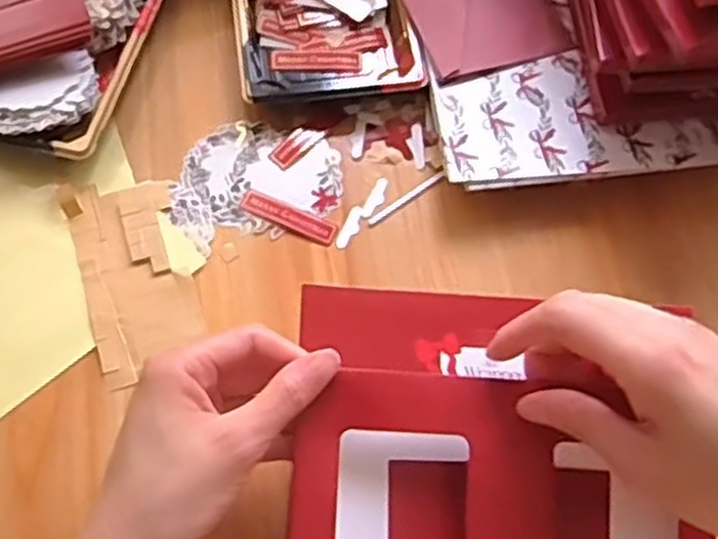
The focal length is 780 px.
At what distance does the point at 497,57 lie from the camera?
1.627 ft

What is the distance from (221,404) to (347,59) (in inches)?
10.35

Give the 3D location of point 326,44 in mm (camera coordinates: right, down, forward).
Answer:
(-23, -145, 521)

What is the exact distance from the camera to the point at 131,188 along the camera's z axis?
0.466 metres

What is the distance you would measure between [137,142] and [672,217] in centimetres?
32.6

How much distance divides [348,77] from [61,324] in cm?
24.0

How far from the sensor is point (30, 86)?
460 millimetres

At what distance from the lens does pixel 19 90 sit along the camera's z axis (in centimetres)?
45.8

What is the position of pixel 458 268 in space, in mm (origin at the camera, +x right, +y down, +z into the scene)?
(56, 1, 460)

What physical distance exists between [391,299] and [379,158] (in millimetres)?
133

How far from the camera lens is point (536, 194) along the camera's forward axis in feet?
1.596

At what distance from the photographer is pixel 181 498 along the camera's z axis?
1.003ft

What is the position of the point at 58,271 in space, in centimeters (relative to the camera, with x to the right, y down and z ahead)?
(-17.4, 0.1, 43.9)

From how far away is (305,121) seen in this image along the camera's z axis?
499 mm

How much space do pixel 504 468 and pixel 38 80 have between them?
34.6 centimetres

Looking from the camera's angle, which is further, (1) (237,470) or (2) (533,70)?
(2) (533,70)

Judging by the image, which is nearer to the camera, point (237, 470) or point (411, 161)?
point (237, 470)

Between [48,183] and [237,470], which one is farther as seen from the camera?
[48,183]

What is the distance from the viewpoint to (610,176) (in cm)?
47.5

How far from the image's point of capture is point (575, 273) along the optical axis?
1.515 feet

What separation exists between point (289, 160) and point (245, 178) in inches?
1.18
